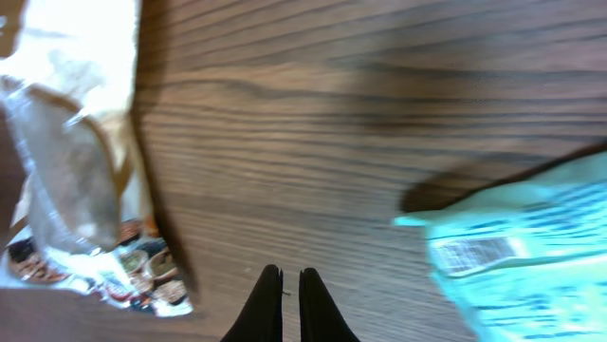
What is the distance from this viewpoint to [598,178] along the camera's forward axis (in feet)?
0.331

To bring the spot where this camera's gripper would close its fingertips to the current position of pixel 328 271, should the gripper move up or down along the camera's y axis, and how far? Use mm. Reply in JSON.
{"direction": "down", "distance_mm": 20}

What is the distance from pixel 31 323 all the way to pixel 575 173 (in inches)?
19.07

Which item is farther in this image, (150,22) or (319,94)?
(150,22)

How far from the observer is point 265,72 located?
0.148 meters

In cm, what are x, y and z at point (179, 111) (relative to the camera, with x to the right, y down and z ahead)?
(-6.9, -3.3, 17.5)

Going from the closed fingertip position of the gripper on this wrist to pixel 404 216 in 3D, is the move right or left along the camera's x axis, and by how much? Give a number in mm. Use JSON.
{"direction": "right", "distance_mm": 48}

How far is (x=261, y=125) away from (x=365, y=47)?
6.2 centimetres

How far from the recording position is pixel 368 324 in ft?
0.542

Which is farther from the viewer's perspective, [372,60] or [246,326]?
[372,60]

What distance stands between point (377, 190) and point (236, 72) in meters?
0.090

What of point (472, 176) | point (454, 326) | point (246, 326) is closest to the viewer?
point (246, 326)

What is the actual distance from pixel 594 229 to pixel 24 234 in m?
0.323

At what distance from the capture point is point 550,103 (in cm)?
10.9

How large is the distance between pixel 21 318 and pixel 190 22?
0.398m

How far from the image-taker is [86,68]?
14.2cm

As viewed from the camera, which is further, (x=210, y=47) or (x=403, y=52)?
(x=210, y=47)

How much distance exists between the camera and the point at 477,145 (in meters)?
0.121

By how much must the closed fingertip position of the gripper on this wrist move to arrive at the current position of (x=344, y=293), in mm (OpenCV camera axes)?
(24, 32, 71)

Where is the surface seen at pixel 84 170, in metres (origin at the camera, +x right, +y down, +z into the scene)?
(-0.115, 0.001, 0.162)

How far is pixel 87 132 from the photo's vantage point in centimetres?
16.0

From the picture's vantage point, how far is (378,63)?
12.7 cm

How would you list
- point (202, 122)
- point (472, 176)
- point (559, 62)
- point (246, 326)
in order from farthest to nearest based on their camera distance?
point (202, 122) → point (472, 176) → point (559, 62) → point (246, 326)

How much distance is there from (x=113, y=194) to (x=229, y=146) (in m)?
0.072

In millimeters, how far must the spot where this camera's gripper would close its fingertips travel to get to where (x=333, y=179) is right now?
64

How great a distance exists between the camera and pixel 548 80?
0.107m

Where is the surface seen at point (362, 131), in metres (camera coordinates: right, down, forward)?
(0.028, -0.017, 0.138)
